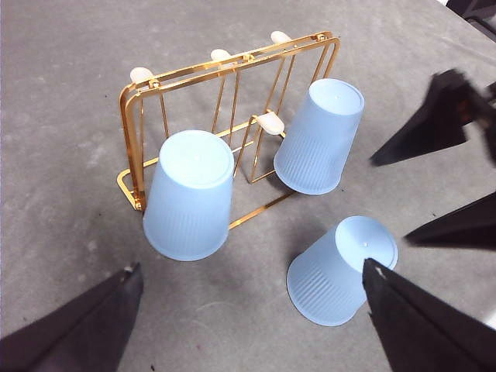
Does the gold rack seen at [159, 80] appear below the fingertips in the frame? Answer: no
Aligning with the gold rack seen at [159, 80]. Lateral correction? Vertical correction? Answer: 74mm left, 52mm up
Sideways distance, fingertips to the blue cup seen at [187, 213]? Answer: 53mm left
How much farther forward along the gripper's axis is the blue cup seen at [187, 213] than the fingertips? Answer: ~143mm
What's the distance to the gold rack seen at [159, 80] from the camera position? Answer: ~273mm
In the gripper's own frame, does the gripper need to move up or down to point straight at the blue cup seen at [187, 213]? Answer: down
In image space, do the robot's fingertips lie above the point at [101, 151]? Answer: no
